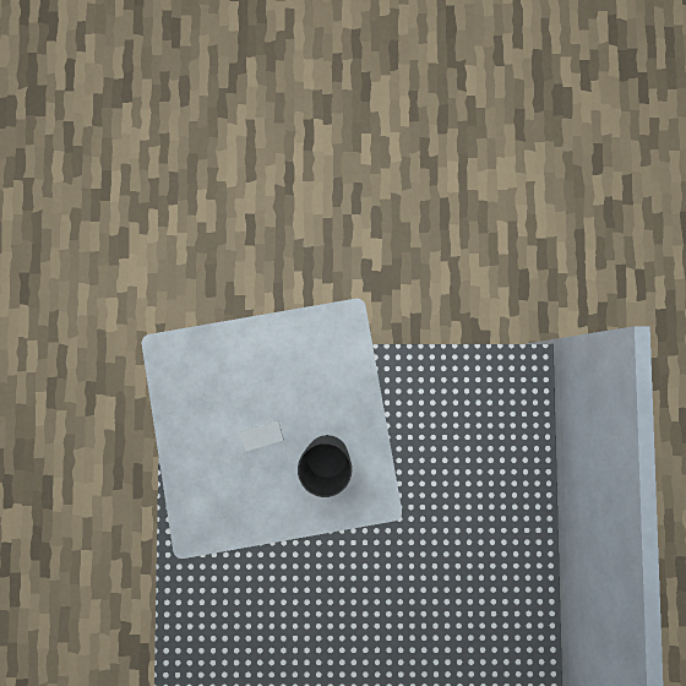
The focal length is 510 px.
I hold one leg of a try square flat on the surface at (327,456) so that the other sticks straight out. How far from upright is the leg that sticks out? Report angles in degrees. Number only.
0
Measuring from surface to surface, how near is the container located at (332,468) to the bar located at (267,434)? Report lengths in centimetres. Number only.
4.2
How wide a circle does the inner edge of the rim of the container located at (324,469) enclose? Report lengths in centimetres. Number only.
7.5
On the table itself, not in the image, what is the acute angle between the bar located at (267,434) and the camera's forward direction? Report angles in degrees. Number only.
74
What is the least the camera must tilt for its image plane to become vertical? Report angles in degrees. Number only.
87
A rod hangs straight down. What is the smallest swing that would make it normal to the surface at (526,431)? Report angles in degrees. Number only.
0
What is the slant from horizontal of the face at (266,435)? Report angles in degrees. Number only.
0
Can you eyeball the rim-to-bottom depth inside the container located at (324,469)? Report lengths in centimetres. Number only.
11.3
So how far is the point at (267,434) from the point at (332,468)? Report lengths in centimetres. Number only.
12.3
